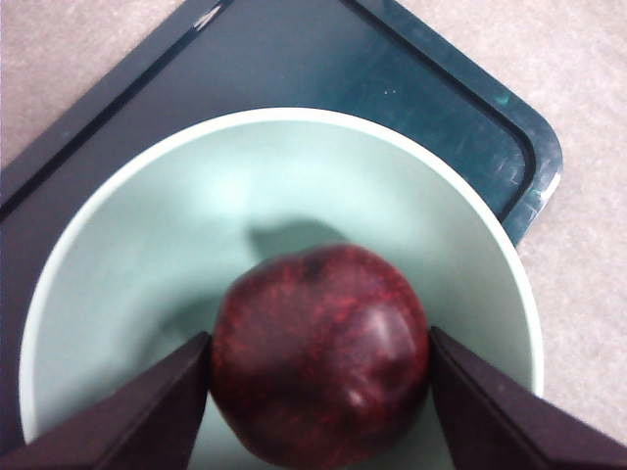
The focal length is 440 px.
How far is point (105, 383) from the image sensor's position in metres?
0.125

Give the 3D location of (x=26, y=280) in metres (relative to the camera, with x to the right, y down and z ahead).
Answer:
(-0.102, 0.016, 0.155)

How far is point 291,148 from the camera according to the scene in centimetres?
13.3

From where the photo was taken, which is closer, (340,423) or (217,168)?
(340,423)

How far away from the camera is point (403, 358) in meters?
0.097

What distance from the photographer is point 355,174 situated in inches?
5.37

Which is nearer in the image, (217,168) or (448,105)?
(217,168)

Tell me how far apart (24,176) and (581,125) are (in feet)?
0.740

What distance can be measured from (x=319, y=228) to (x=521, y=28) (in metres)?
0.137

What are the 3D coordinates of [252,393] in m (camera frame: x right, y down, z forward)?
(-0.015, 0.034, 0.096)

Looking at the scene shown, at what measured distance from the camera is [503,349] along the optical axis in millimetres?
113

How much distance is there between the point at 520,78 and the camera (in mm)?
198

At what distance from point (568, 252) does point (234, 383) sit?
0.149 metres

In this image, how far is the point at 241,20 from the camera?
18.5 cm

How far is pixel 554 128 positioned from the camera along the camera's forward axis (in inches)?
7.65

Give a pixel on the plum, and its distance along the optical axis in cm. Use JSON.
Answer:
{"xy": [322, 353], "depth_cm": 9.4}

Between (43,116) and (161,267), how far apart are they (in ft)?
0.268

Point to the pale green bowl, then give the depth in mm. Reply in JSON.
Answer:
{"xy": [148, 206], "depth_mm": 129}

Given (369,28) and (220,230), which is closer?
(220,230)
